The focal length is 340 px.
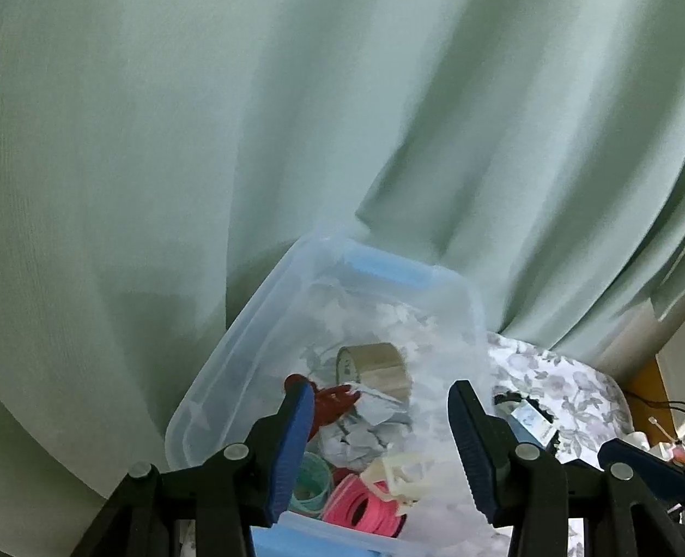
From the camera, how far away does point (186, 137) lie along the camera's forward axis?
0.685 ft

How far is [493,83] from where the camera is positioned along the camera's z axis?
299mm

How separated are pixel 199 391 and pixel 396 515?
6.86 inches

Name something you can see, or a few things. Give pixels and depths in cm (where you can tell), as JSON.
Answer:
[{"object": "cream clip", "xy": [398, 474], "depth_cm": 22.1}, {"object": "box", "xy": [528, 418], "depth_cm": 37.1}, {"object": "clear plastic container", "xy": [248, 320]}, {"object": "brown tape roll", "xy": [374, 364], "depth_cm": 34.7}]

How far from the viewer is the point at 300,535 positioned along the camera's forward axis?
6.04 inches

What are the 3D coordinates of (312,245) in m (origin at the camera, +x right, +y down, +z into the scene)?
(-0.033, -0.035, 0.361)

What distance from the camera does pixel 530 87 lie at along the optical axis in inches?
11.14

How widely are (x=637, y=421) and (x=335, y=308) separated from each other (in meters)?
0.583

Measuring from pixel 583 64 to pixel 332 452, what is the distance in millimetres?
503

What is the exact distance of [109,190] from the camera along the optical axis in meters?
0.173

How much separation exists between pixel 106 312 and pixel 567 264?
531 millimetres

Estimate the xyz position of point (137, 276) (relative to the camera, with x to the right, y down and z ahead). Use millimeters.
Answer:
(-162, -4, 228)

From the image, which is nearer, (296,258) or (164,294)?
(164,294)

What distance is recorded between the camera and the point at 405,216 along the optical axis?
0.467m

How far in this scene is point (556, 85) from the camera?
0.273 metres

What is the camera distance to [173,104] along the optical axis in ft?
0.598

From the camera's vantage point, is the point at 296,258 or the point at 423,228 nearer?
the point at 296,258

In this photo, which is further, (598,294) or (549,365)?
(549,365)
